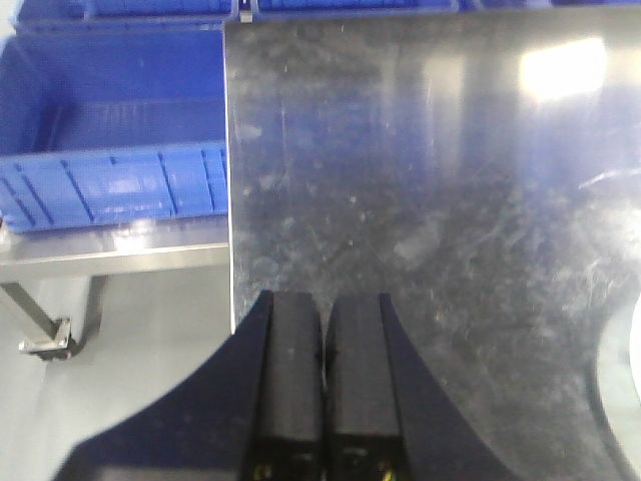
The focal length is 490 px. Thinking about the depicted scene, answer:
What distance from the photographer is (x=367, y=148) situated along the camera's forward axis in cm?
40.4

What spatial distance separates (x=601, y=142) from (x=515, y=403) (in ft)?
0.830

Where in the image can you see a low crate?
[110, 151]

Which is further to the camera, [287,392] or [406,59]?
[406,59]

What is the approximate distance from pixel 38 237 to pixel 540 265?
711 mm

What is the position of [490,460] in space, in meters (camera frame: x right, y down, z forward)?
(0.025, 0.033, 0.068)

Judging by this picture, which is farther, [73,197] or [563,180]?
[73,197]

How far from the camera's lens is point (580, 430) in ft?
0.898

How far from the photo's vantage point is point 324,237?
34.9 cm

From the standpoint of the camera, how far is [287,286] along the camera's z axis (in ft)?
1.066

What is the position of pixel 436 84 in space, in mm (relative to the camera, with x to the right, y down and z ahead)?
(119, -125, 457)

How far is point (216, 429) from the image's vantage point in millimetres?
69

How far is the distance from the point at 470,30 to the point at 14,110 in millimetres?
799

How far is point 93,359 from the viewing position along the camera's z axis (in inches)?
45.23

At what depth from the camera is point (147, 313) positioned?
123.1 cm

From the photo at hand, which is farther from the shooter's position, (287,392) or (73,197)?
(73,197)

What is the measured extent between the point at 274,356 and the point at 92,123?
1.038m

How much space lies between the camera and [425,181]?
38.3 centimetres
